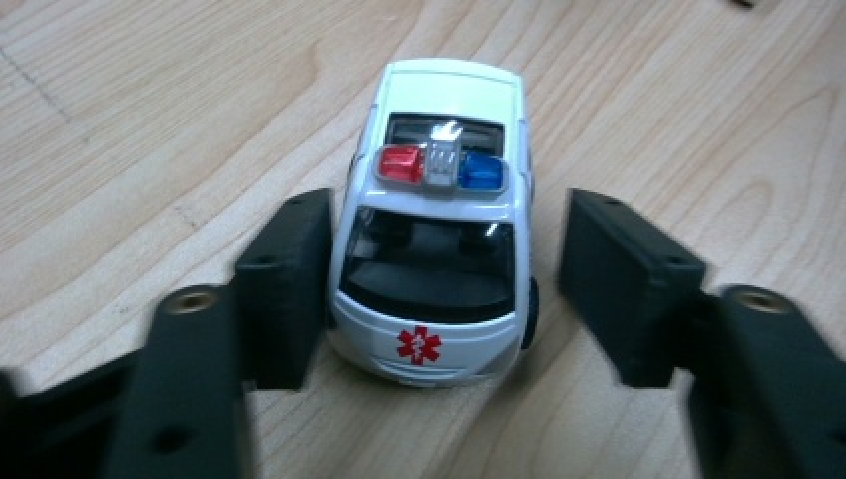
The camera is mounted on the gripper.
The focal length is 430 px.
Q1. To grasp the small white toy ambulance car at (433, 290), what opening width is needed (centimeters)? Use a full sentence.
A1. The breadth of the small white toy ambulance car at (433, 290) is about 3.6 centimeters.

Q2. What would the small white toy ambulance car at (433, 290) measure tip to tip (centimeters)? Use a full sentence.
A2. Based on the photo, the length of the small white toy ambulance car at (433, 290) is estimated at 6.8 centimeters.

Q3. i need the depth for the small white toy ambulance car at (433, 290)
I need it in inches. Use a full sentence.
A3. Along the camera's viewing axis, the small white toy ambulance car at (433, 290) is 3.1 inches out.

